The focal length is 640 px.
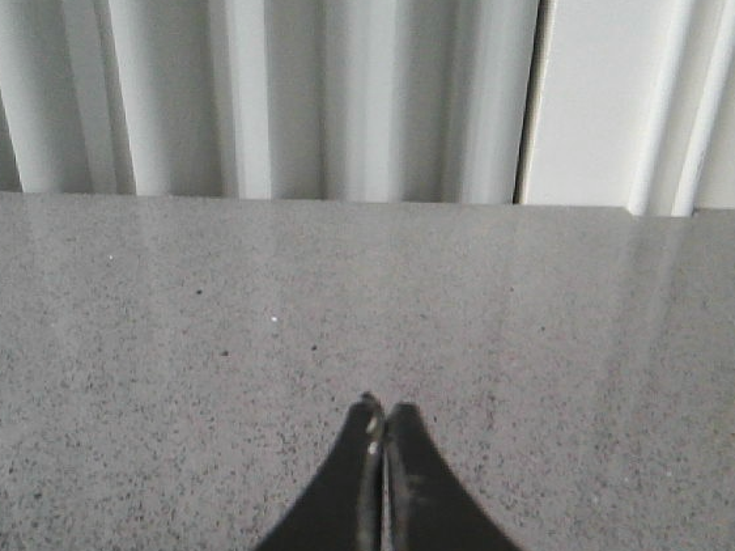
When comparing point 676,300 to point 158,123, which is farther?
point 158,123

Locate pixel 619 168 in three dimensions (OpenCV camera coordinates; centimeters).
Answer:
(26.8, -11.4, 67.7)

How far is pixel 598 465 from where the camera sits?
350 millimetres

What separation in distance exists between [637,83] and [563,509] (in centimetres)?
47.2

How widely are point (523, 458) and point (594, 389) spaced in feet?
0.285

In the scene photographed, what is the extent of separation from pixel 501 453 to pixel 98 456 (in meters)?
0.220

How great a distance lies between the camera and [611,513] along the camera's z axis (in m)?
0.320

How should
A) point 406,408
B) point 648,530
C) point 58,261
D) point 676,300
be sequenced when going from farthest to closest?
1. point 58,261
2. point 676,300
3. point 648,530
4. point 406,408

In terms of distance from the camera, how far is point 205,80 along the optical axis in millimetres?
678

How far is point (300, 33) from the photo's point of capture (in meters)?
0.643

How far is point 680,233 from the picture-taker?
0.643 meters

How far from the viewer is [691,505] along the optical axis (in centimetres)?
32.5

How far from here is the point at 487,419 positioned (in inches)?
15.09

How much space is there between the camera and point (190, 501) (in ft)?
1.066

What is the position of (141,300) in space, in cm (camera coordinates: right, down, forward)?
(-17.5, 1.9, 50.3)

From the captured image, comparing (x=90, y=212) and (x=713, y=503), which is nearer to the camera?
(x=713, y=503)

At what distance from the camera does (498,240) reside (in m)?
0.618

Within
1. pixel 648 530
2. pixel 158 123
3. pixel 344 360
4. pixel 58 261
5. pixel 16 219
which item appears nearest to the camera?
pixel 648 530

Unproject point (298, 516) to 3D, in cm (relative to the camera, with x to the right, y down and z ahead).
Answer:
(-0.8, 2.9, 7.8)

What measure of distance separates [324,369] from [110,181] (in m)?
0.428

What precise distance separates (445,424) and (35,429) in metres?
0.234

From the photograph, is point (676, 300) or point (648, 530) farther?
point (676, 300)

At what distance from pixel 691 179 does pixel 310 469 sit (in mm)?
527
